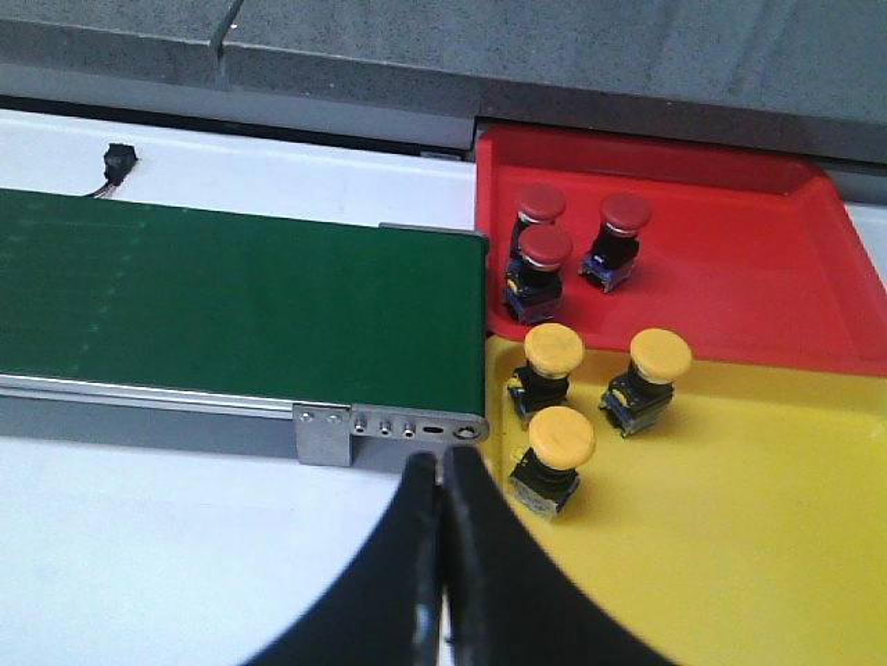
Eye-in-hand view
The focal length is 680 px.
Query: 2 centimetres of clearance, enough for the yellow button near (561, 433)? Format: JSON
Result: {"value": false}
Query: If I'm looking through this camera, how far away is the red tray near (753, 267)? [centimeters] Format: JSON
Result: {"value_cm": 59.1}
